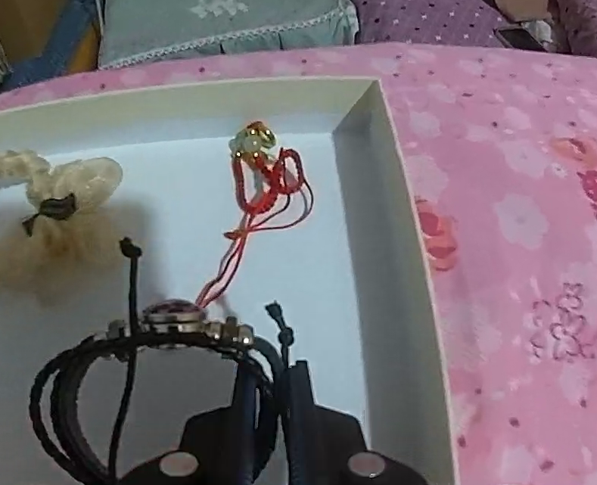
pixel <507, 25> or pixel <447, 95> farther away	pixel <507, 25>
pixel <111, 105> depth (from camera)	7.3 inches
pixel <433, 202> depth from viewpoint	7.5 inches
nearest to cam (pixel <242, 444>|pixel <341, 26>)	pixel <242, 444>
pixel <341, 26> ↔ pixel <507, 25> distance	11.5 inches
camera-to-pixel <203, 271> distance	7.0 inches
